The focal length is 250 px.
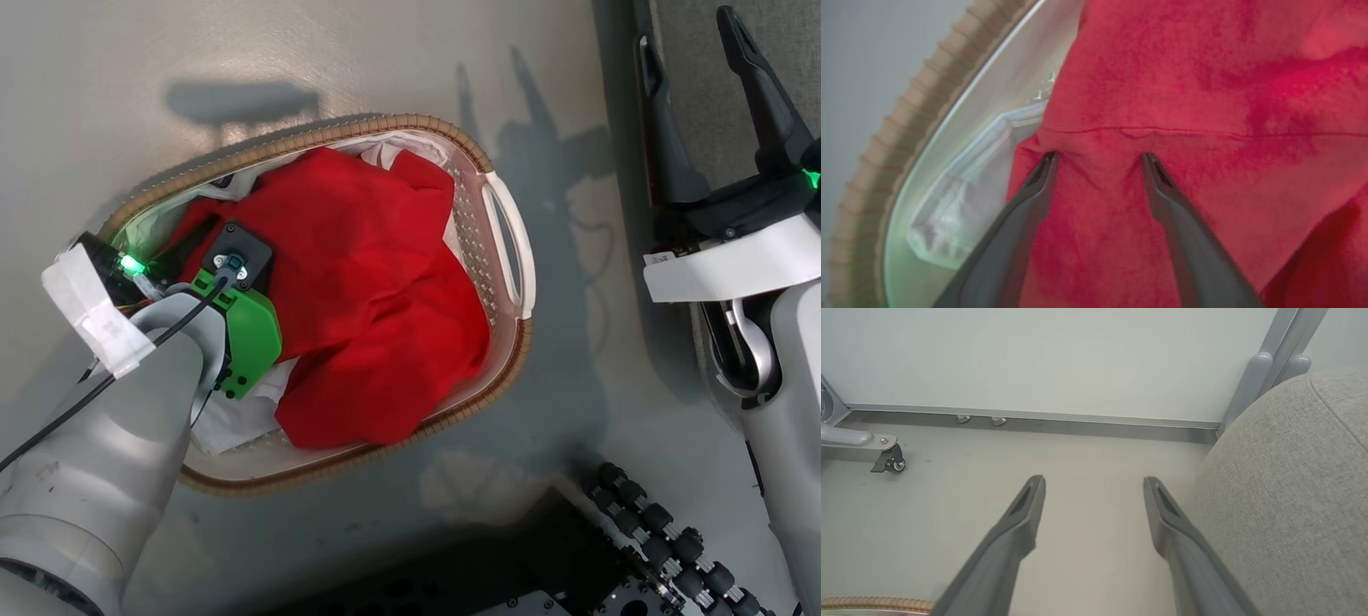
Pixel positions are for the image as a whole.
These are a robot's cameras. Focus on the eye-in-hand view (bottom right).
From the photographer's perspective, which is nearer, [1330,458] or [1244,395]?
[1330,458]

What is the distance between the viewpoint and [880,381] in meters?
0.508

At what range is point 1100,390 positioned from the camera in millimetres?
497

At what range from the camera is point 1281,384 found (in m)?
0.227

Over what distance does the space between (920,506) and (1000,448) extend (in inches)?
7.91

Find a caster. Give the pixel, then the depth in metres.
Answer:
[888,461], 0.480 metres

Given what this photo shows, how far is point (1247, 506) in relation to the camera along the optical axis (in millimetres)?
196

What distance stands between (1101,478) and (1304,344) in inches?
16.38

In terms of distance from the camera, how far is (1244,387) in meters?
0.459

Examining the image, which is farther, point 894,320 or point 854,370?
point 854,370

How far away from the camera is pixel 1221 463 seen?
0.812 ft

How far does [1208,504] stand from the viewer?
0.257m

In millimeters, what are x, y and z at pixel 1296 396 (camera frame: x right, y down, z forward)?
(160, -52, 198)

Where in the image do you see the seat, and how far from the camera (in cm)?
(1305,509), 15.2 cm

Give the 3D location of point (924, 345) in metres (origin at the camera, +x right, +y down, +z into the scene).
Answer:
(-0.319, -0.221, 0.446)

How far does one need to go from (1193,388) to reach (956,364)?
46.3 cm

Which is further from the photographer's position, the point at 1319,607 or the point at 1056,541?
the point at 1056,541

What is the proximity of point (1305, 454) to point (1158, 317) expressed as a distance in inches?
12.71

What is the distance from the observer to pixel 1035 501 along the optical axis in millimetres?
99
